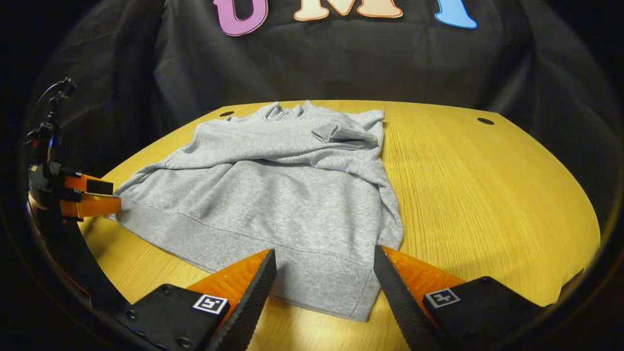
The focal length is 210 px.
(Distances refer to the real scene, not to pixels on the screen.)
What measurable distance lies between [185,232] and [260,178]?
0.129 metres

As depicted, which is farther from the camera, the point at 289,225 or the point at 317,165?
the point at 317,165

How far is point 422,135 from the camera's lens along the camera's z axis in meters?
0.372

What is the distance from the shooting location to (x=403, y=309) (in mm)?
76

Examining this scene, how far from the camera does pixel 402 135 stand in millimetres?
381

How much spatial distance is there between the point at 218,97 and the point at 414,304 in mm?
1015

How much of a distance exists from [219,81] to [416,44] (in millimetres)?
832

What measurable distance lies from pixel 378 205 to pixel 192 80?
1054 millimetres

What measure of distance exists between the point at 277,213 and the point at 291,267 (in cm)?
7.8

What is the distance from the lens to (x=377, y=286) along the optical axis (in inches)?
5.23

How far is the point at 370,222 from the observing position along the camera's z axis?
19.3 cm

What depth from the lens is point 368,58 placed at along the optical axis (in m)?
0.564

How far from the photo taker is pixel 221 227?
0.638ft

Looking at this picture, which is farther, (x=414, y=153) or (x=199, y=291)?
(x=414, y=153)

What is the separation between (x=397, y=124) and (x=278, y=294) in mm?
458

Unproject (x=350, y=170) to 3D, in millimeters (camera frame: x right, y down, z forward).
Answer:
(53, -8, 276)

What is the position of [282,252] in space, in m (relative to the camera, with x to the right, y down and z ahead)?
(-0.027, 0.079, 0.171)

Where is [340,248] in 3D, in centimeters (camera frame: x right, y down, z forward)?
(2.5, 7.5, 17.1)

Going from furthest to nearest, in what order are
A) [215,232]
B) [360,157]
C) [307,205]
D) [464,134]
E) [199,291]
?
[464,134] → [360,157] → [307,205] → [215,232] → [199,291]

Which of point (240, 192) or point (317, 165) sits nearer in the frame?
point (240, 192)

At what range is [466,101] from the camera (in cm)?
55.1

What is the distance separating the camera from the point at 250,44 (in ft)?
2.017

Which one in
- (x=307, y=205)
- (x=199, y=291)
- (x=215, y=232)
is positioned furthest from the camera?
(x=307, y=205)
